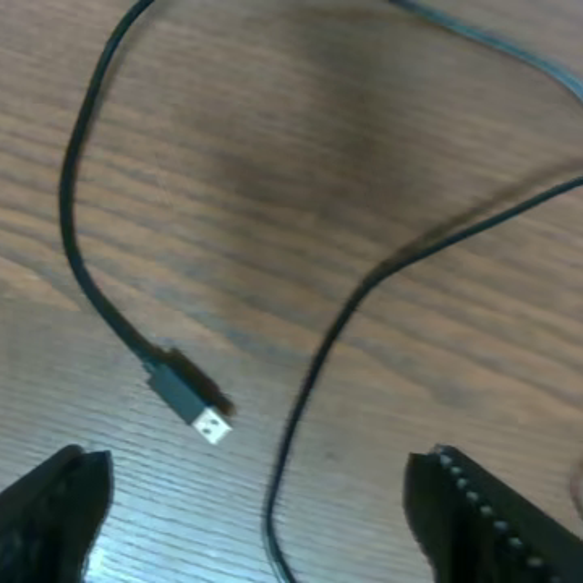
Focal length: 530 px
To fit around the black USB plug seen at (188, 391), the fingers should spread 0.8 inches.
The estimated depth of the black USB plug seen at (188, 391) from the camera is 8.7 inches.
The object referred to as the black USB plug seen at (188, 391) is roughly 1.8 inches long.
